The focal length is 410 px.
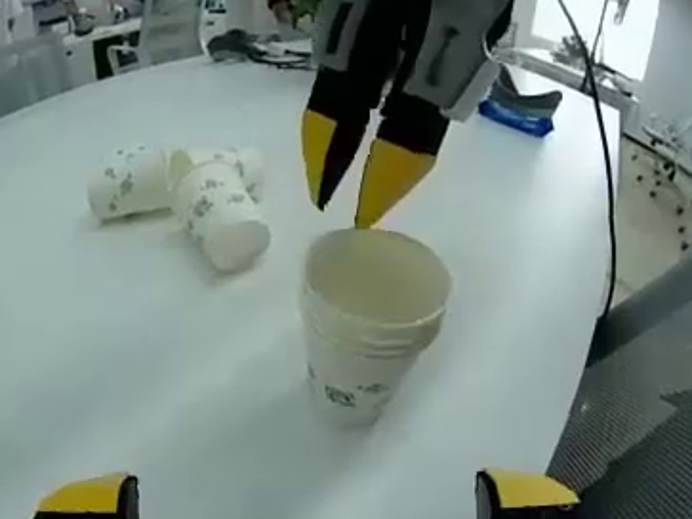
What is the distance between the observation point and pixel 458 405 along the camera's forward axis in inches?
10.24

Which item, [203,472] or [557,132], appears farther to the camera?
[557,132]

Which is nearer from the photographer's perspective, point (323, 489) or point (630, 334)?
point (323, 489)

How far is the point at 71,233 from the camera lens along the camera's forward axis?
0.355 m

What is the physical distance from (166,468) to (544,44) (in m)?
5.514

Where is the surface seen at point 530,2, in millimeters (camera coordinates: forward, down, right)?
(3978, -3266, 2413)

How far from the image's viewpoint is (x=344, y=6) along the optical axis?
0.520 feet

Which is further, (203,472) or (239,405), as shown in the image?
(239,405)

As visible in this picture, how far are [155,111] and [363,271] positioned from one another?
63.6 cm

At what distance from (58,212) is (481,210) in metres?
0.508

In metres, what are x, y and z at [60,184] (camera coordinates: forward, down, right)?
(0.436, -0.110, -0.377)

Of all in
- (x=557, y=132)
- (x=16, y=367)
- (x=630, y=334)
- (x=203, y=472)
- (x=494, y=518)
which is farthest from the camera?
(x=557, y=132)

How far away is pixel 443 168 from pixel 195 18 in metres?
2.291

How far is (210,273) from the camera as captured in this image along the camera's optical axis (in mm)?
332

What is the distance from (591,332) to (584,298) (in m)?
0.051

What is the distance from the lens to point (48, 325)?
26.1 cm

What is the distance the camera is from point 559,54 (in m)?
3.299

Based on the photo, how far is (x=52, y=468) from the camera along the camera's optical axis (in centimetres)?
17.6

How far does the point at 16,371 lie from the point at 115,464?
0.401ft

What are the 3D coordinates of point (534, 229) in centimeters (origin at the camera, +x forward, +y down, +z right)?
(46.4, -4.0, 23.5)

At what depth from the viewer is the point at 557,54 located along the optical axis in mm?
3314

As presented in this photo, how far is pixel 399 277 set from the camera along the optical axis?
0.219 m

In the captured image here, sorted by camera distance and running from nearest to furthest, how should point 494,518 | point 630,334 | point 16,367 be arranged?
point 494,518 → point 16,367 → point 630,334
